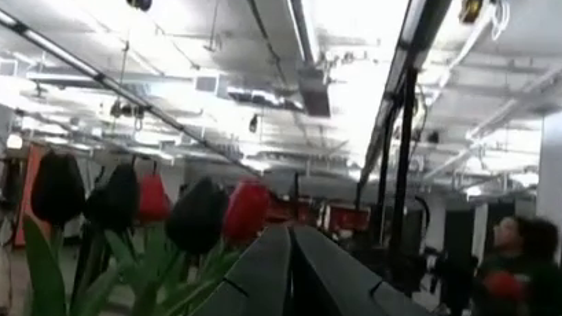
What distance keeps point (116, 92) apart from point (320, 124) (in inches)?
98.82

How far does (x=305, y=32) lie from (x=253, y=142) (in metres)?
1.950

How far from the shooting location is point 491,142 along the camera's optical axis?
538.0 centimetres

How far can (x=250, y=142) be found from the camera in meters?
5.528

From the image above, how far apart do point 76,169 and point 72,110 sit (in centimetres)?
553.6

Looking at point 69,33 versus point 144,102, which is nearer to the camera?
point 69,33

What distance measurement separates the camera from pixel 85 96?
5.241 metres

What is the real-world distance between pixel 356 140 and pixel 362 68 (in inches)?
46.47

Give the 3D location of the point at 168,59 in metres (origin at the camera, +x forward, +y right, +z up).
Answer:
(4.955, -1.271, 1.100)

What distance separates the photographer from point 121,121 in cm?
540.8

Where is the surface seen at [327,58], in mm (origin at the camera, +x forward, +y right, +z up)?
(4435, 448, 974)

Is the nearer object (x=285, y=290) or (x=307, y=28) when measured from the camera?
(x=285, y=290)

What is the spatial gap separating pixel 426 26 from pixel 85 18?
10.793 feet

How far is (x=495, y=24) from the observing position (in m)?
3.514

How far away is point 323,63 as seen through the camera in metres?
4.488

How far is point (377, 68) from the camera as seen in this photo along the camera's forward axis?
178.31 inches

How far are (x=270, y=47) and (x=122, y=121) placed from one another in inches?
83.96

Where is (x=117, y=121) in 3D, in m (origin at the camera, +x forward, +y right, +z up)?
(5.398, -2.027, 0.449)

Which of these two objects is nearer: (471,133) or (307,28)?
(307,28)

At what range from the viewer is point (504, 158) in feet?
17.551

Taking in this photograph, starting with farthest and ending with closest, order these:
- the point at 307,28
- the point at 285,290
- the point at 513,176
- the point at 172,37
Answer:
the point at 513,176 > the point at 172,37 > the point at 307,28 > the point at 285,290

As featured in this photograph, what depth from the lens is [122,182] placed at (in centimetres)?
28.6

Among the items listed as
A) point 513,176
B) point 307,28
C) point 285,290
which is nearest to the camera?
point 285,290
